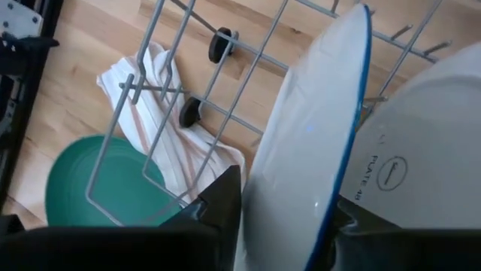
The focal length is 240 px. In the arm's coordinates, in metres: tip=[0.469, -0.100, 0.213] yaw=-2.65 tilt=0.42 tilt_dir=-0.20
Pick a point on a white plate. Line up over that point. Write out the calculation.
White plate: at (291, 191)
Spot straight below the gripper: (303, 134)
Gap right in the image ≈ 0.016 m (as if seen from straight overhead; perspective puts the point's pixel left of the landing spot)
Gap up in the image ≈ 0.005 m (as if seen from straight overhead; perspective puts the point's pixel below the landing spot)
Image right, in the arm's axes = (cos(yaw), sin(yaw)) = (cos(-2.65), sin(-2.65)) = (-0.882, -0.472)
Image up, in the arm's axes = (-sin(yaw), cos(yaw)) = (0.472, -0.882)
Move = gap right · image right + gap up · image up = 0.016 · (-0.882, -0.472) + 0.005 · (0.472, -0.882) = (-0.012, -0.012) m
New position = tip + move = (0.469, -0.100) + (-0.012, -0.012) = (0.457, -0.112) m
Distance to move = √((-0.012)² + (-0.012)²) = 0.017 m
Lined up before moving (within 0.02 m)? 0.017 < 0.02, so yes
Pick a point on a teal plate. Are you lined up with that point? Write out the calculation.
Teal plate: at (129, 196)
Spot straight below the gripper: (303, 134)
Gap right in the image ≈ -0.263 m
Gap up in the image ≈ -0.106 m
Image right, in the arm's axes = (cos(yaw), sin(yaw)) = (cos(-2.65), sin(-2.65)) = (-0.882, -0.472)
Image up, in the arm's axes = (-sin(yaw), cos(yaw)) = (0.472, -0.882)
Move = gap right · image right + gap up · image up = -0.263 · (-0.882, -0.472) + (-0.106) · (0.472, -0.882) = (0.182, 0.218) m
New position = tip + move = (0.469, -0.100) + (0.182, 0.218) = (0.651, 0.118) m
Distance to move = √(0.182² + 0.218²) = 0.284 m
Lined up (within 0.02 m)? 0.284 ≥ 0.02, so no
